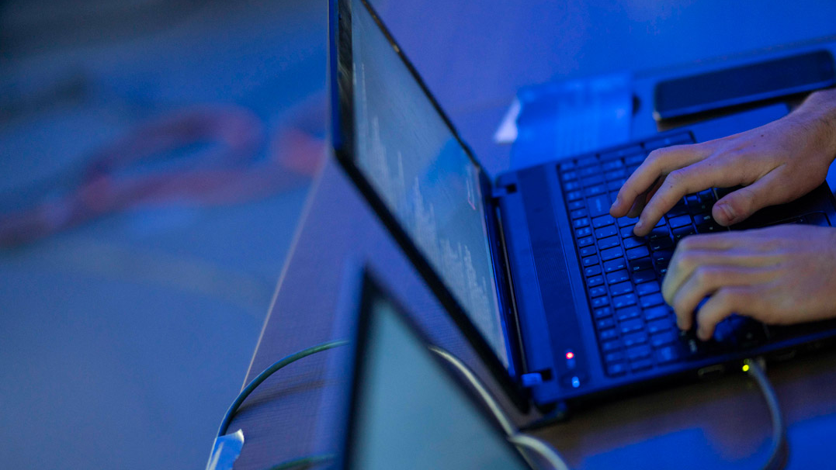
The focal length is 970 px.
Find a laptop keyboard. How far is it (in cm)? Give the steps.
Position in the image: (639, 263)
Opposite edges: (600, 153), (672, 361)
Size in the image = √((672 − 600)² + (361 − 153)²) = 220 px
Physical size ≈ 16.1 cm
Depth = focal length × physical size / size in the image = 970 × 16.1 / 220 = 71.0 cm
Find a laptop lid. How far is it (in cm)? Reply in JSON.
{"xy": [419, 176], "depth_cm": 66.1}
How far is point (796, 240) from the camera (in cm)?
64.1
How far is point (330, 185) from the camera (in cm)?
94.9
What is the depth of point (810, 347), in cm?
63.0
